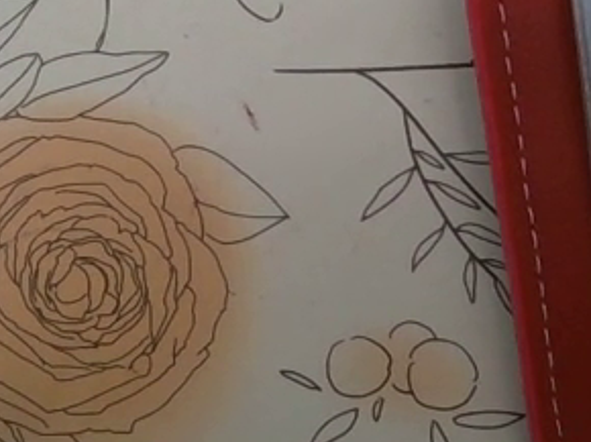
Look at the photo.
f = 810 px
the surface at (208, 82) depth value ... 0.098 m
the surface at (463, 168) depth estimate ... 0.101 m
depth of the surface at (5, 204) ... 0.100 m
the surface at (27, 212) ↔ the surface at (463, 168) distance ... 0.055 m
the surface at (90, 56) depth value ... 0.098 m
